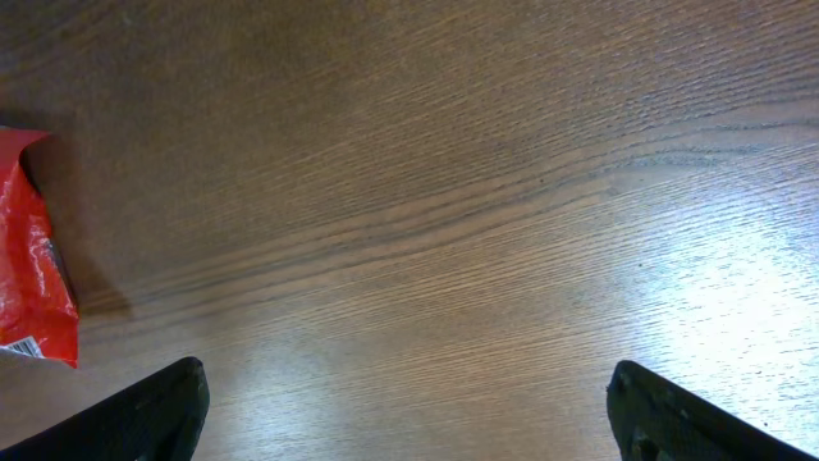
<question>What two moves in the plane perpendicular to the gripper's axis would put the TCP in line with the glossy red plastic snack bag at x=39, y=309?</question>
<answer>left 24.7 cm and down 9.2 cm</answer>
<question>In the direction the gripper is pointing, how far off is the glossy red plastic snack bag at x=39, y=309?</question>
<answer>15.5 cm</answer>
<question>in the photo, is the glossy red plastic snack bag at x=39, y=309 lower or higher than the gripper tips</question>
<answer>higher</answer>
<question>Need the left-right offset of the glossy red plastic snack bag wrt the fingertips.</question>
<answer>left 24.7 cm</answer>
